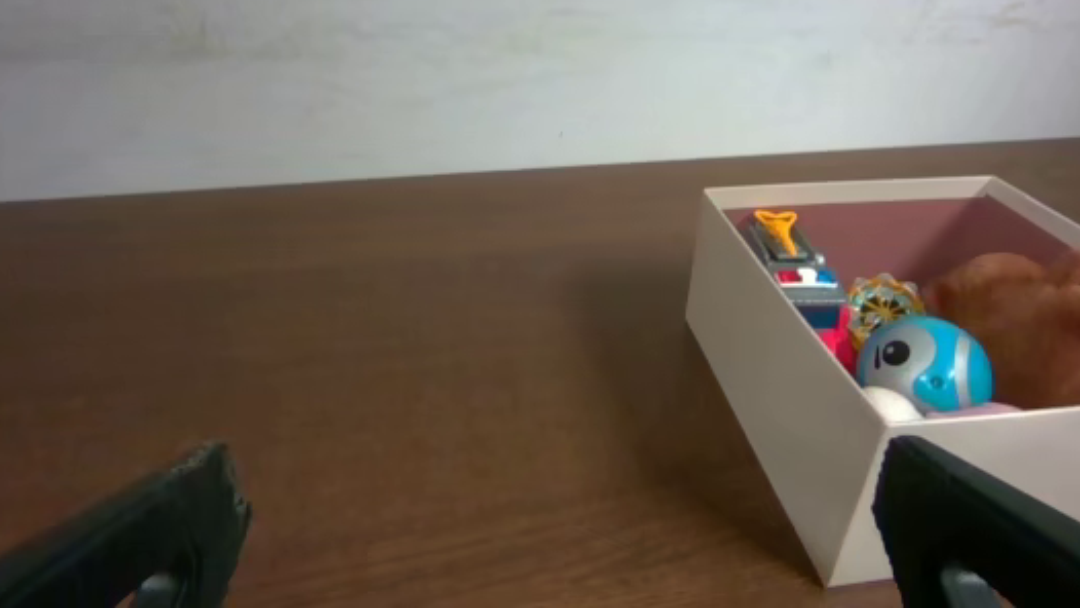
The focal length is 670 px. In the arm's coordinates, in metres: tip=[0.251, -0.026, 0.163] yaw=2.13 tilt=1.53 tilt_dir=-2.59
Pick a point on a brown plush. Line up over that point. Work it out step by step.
Brown plush: at (1072, 339)
Where the gripper would land: below the image
Error right in the image ≈ 0.230 m
Error up in the image ≈ 0.172 m
Image right, in the arm's axes = (cos(yaw), sin(yaw)) = (cos(2.13), sin(2.13)) = (-0.531, 0.848)
Image up, in the arm's axes = (-sin(yaw), cos(yaw)) = (-0.848, -0.531)
Move = error right × image right + error up × image up = 0.230 × (-0.531, 0.848) + 0.172 × (-0.848, -0.531) = (-0.268, 0.104) m
Goal = tip + move = (0.251, -0.026) + (-0.268, 0.104) = (-0.017, 0.078) m
Distance to move = √((-0.268)² + 0.104²) = 0.287 m
Lined up already (within 0.02 m)? 0.287 ≥ 0.02, so no
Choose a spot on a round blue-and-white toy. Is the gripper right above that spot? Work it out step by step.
Round blue-and-white toy: at (922, 360)
Where the gripper would land: below the image
Error right in the image ≈ 0.162 m
Error up in the image ≈ 0.167 m
Image right, in the arm's axes = (cos(yaw), sin(yaw)) = (cos(2.13), sin(2.13)) = (-0.531, 0.848)
Image up, in the arm's axes = (-sin(yaw), cos(yaw)) = (-0.848, -0.531)
Move = error right × image right + error up × image up = 0.162 × (-0.531, 0.848) + 0.167 × (-0.848, -0.531) = (-0.228, 0.049) m
Goal = tip + move = (0.251, -0.026) + (-0.228, 0.049) = (0.023, 0.023) m
Distance to move = √((-0.228)² + 0.049²) = 0.233 m
Lined up (within 0.02 m)? 0.233 ≥ 0.02, so no
